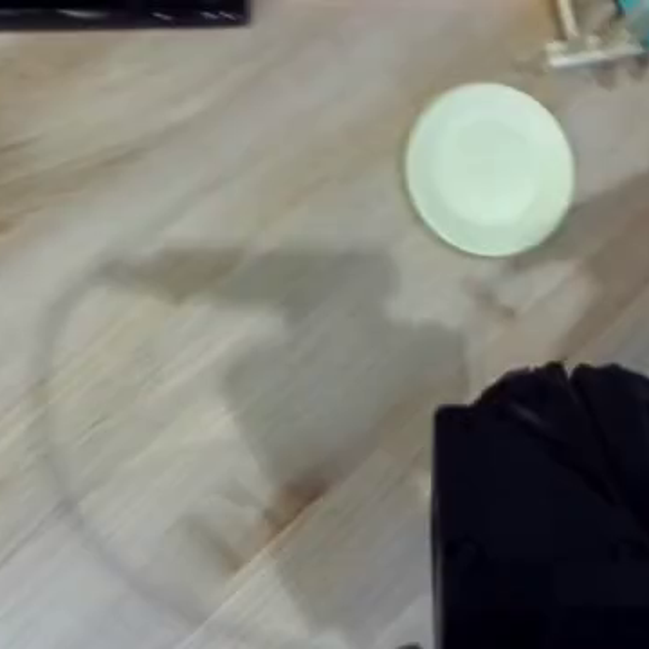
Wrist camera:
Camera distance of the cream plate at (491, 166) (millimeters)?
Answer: 436mm.
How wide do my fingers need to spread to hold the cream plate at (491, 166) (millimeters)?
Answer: 118mm.
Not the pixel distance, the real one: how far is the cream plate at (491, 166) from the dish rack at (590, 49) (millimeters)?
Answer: 106mm.
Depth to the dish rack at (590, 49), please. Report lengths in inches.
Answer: 17.4in.
